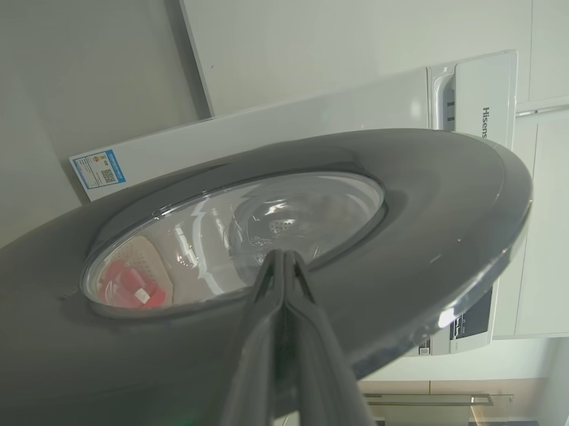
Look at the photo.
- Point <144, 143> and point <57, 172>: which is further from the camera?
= point <57, 172>
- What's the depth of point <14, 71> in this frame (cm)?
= 58.2
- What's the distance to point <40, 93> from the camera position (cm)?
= 61.6
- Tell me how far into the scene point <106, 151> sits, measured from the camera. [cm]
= 49.5
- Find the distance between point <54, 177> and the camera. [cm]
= 58.3
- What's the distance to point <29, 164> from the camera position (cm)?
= 56.1
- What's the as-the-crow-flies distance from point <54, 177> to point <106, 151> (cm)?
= 19.1
